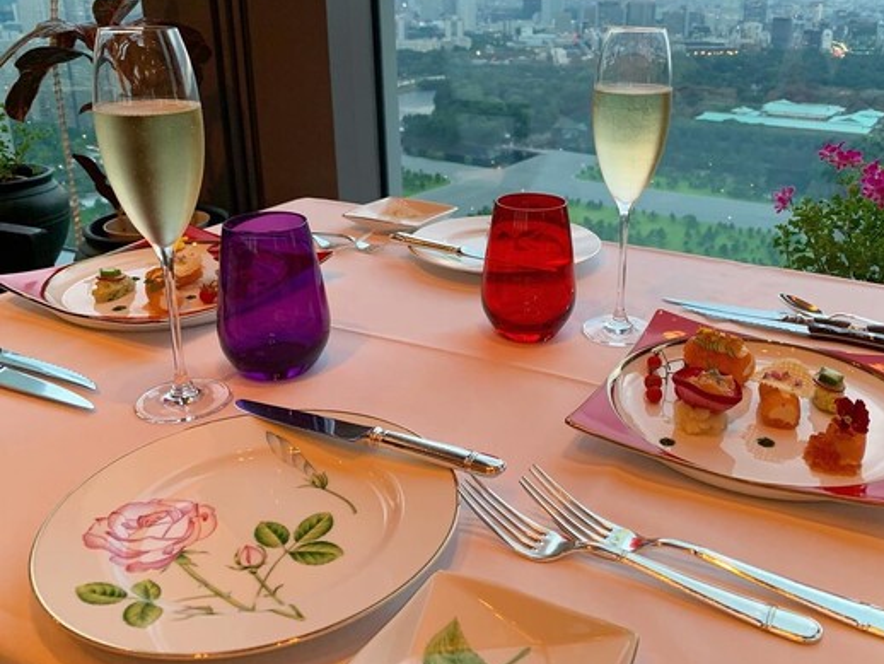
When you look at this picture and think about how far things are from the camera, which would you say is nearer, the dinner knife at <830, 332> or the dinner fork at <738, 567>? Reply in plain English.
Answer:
The dinner fork is closer.
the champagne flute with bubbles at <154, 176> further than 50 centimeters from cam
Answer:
Yes
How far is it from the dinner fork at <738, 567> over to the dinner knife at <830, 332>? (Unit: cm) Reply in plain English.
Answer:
About 29.4 centimeters, straight-line.
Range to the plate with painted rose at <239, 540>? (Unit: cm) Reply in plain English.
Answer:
The plate with painted rose at <239, 540> sits about 59.7 centimeters away.
